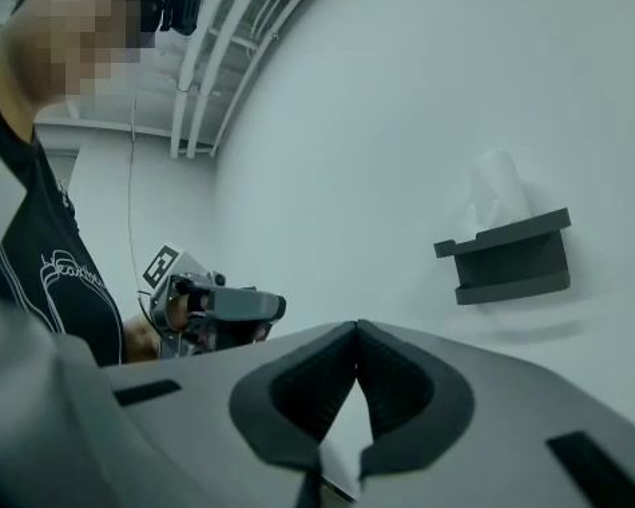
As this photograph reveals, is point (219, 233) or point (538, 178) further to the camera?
point (219, 233)

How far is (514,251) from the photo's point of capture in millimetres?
213

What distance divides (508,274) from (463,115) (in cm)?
28.4

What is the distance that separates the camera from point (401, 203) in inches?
14.54

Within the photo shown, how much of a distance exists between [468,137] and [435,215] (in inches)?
6.07

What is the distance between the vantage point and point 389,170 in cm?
38.4

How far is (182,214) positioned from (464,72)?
231.3cm

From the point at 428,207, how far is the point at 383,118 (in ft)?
0.802

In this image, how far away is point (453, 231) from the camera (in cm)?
28.9

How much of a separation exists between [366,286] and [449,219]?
241 mm

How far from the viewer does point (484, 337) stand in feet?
0.842

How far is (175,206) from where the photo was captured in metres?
1.848

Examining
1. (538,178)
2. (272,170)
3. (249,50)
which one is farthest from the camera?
(249,50)

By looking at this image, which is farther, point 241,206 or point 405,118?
point 241,206

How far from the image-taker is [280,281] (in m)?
0.823

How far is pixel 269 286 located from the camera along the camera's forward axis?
2.979 feet

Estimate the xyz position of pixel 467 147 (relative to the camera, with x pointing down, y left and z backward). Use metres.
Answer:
(-0.176, -0.248, -0.249)

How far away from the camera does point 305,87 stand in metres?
0.646

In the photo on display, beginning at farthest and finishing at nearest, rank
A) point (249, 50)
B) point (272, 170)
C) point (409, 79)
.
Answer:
point (249, 50) > point (272, 170) > point (409, 79)

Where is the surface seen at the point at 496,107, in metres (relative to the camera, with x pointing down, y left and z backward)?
(-0.234, -0.283, -0.192)

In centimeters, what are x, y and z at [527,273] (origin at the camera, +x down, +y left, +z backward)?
(4.1, -29.7, -19.8)

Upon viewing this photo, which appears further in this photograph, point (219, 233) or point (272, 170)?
point (219, 233)

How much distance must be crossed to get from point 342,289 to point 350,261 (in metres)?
0.083
